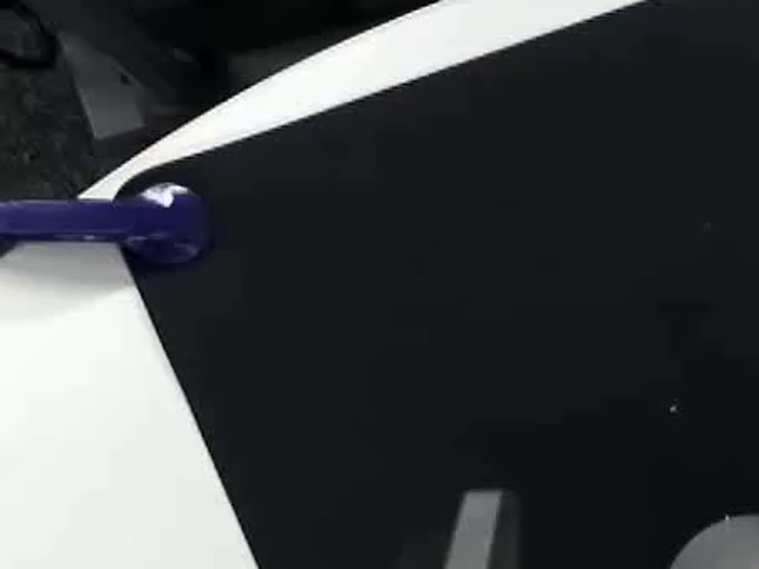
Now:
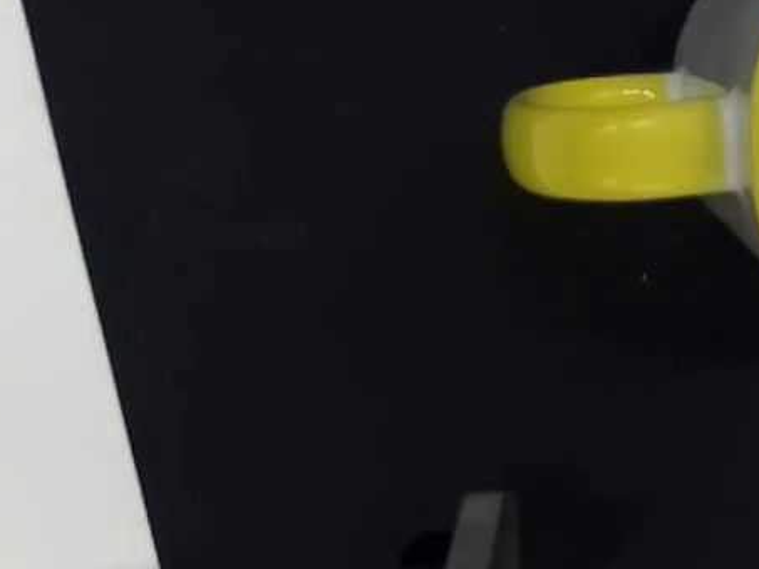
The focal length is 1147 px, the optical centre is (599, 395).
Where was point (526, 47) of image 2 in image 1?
out of view
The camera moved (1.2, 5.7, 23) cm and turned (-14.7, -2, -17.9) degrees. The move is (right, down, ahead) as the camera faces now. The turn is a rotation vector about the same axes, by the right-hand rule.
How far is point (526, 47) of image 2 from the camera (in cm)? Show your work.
In image 1: out of view, so can't triangulate
Depth ≈ 25.9 cm
